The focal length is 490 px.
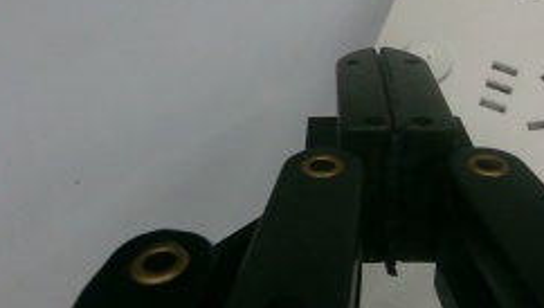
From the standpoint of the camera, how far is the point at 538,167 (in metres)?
0.128

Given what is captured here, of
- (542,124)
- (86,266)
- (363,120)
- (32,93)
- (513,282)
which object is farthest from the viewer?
(32,93)

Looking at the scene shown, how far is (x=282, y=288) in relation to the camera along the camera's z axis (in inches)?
2.22

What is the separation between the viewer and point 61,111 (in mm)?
190

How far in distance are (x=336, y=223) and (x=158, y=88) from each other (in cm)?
13.5

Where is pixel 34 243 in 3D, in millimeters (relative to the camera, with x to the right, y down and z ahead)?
(-77, 29, 176)

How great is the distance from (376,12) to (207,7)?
6.6 cm

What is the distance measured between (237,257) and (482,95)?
97 millimetres

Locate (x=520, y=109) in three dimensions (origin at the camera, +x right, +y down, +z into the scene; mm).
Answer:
(72, -13, 133)

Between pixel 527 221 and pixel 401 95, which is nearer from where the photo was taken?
pixel 527 221

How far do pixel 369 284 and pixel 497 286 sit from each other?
0.061 metres

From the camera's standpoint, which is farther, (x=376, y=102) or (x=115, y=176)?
(x=115, y=176)

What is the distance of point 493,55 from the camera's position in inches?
5.45

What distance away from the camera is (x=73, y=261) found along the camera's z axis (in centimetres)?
17.2

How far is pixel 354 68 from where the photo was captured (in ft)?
0.361

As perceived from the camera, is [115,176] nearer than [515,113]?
No

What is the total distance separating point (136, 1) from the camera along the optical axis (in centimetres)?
20.0

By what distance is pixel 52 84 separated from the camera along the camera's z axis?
19.4cm

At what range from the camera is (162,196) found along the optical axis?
0.173 m

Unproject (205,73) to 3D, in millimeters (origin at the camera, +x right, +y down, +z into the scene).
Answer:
(-24, -30, 185)

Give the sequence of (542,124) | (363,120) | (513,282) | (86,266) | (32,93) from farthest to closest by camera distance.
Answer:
(32,93) → (86,266) → (542,124) → (363,120) → (513,282)

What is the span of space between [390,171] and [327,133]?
16 millimetres
